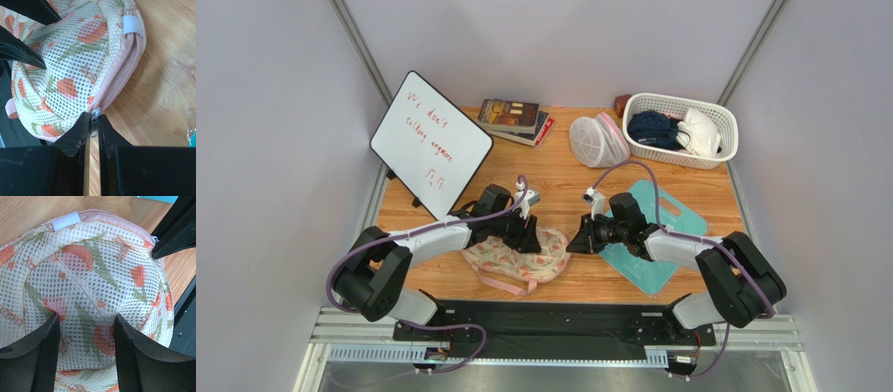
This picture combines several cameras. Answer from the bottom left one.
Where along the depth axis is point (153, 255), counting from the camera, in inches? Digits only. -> 6.3
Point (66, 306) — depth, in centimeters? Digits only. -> 13.3
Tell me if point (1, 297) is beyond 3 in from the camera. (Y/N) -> Y
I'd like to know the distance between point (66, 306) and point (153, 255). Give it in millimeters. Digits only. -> 90
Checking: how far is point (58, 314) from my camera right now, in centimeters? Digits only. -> 13.4
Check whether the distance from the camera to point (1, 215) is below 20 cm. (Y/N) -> Y
